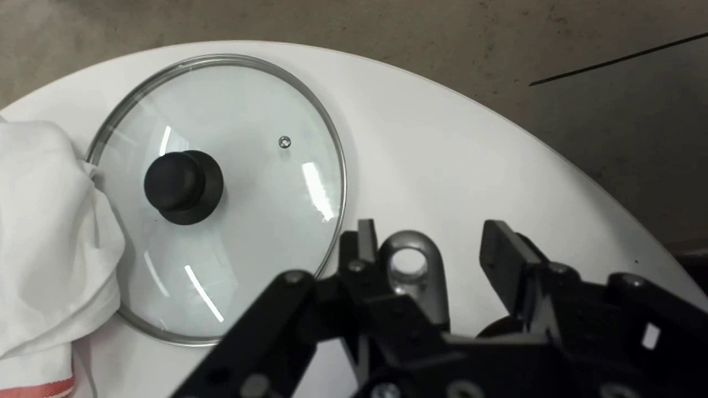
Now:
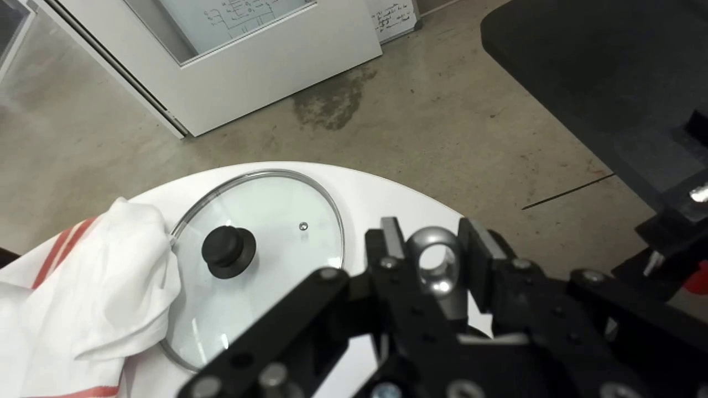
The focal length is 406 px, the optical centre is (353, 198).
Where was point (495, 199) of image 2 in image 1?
[454, 59]
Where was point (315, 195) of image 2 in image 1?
[289, 92]
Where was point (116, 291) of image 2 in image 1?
[29, 262]
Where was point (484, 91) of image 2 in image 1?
out of view
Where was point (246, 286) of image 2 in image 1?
[216, 227]
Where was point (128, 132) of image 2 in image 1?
out of view
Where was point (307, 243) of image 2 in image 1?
[290, 163]
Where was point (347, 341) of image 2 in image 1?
on the gripper
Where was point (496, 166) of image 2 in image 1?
[455, 18]
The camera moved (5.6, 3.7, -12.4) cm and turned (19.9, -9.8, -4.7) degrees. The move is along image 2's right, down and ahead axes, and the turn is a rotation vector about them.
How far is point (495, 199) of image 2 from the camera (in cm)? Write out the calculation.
In image 1: (454, 59)
Lens distortion: small
Without the rotation = (454, 59) rotated by (-19.9, 9.8, 4.7) degrees = (530, 213)
Parallax in x = 530 − 495 = 35 px
Pixels from centre = 530 − 353 = 177 px
Depth = (focal length × move right − pixels from centre × move ahead) ÷ parallax = (406 × 5.6 − 177 × (-12.4)) ÷ 35 = (2273.6 − (-2194.8)) ÷ 35 = 4468.4 ÷ 35 = 127.7 cm
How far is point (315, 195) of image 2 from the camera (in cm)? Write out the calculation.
In image 1: (289, 92)
Lens distortion: small
Without the rotation = (289, 92) rotated by (-19.9, 9.8, 4.7) degrees = (363, 234)
Parallax in x = 363 − 315 = 48 px
Pixels from centre = 363 − 353 = 10 px
Depth = (focal length × move right − pixels from centre × move ahead) ÷ parallax = (406 × 5.6 − 10 × (-12.4)) ÷ 48 = (2273.6 − (-124)) ÷ 48 = 2397.6 ÷ 48 = 49.9 cm
